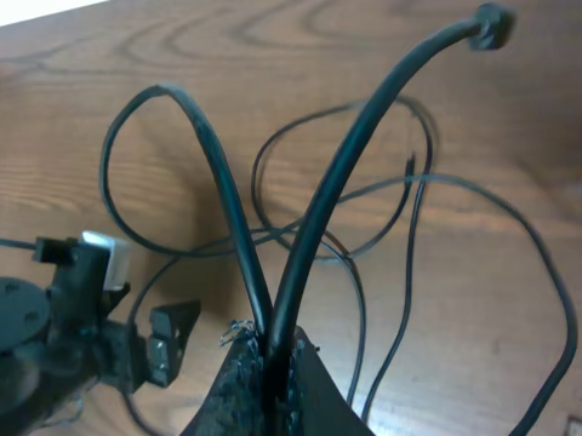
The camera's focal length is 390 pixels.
Which one's further back, the surface at x=515, y=45 or the surface at x=167, y=105? The surface at x=167, y=105.
Please report the distance between the lens and the surface at x=458, y=298. 351 mm.
What is the direct line distance between the surface at x=458, y=298 and the surface at x=47, y=161? 589 mm.
Which is further off, the surface at x=558, y=33 or the surface at x=47, y=161? The surface at x=47, y=161.
Distance of the surface at x=557, y=38 from the lens? 376 mm.
Estimate depth: the surface at x=382, y=374. 356 mm.
